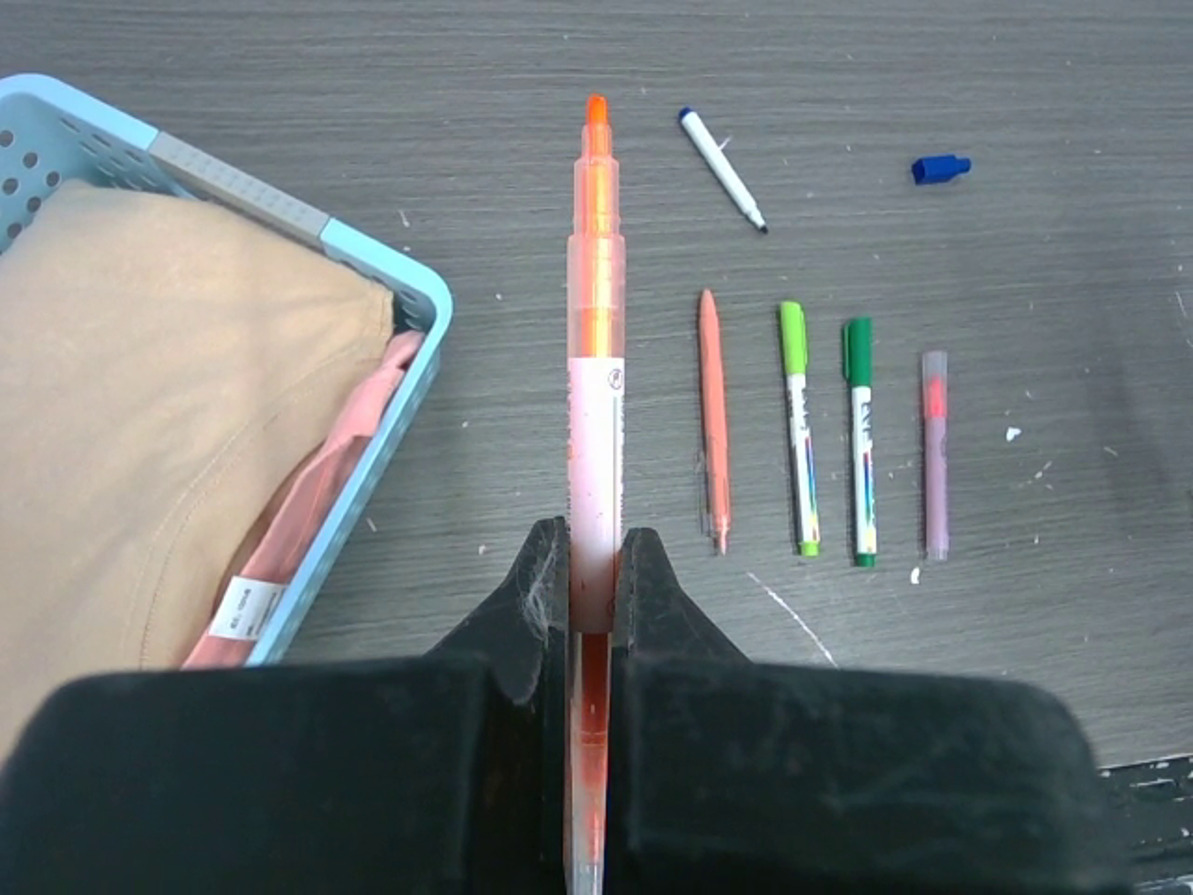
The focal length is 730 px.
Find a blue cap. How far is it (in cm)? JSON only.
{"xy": [938, 168], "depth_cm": 43.6}
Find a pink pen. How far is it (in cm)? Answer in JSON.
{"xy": [934, 358], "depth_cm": 41.9}
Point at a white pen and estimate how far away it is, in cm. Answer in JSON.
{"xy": [690, 120], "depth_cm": 42.2}
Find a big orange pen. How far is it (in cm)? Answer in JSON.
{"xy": [593, 247], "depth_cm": 12.4}
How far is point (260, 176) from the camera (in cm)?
38.9
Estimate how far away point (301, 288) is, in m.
0.315
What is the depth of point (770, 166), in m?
0.433
